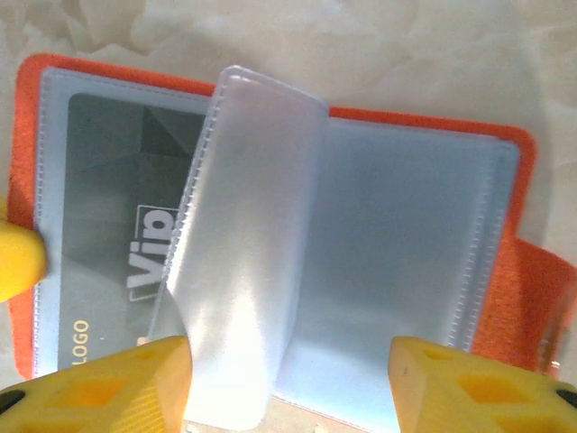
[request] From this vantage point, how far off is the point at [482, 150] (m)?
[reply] Close to 0.095 m.
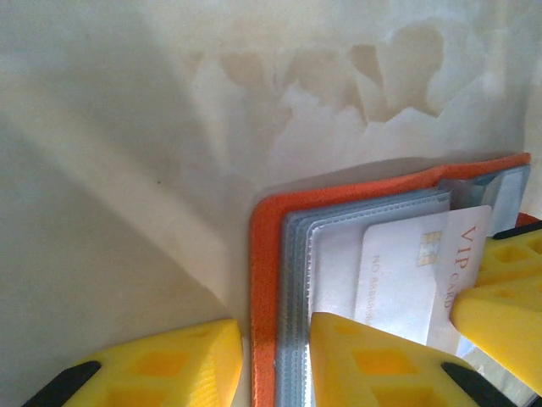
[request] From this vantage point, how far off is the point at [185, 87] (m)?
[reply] Close to 0.063 m.
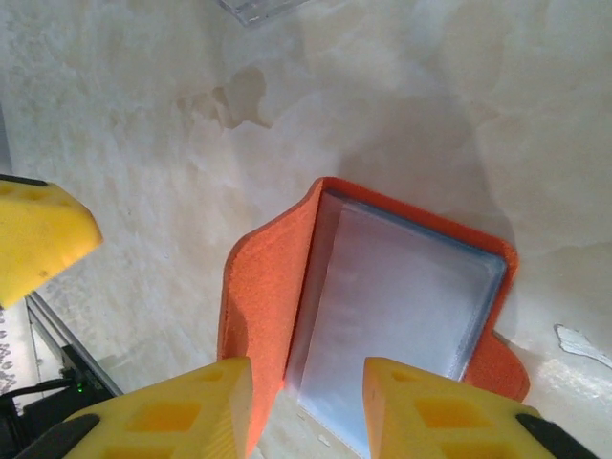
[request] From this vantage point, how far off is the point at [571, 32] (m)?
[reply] Close to 0.092 m.
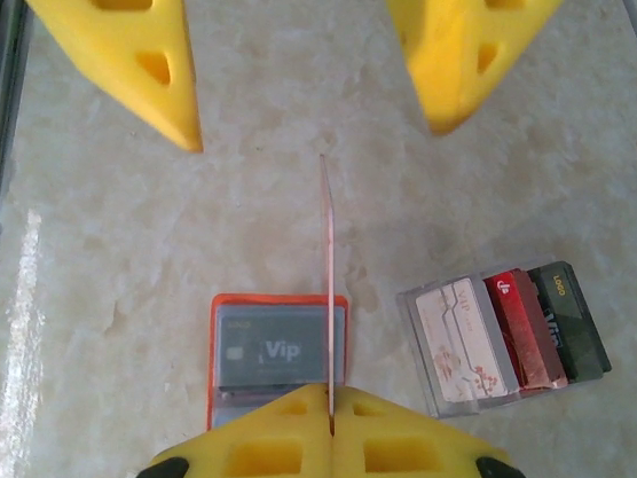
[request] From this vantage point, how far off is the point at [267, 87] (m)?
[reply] Close to 0.430 m.
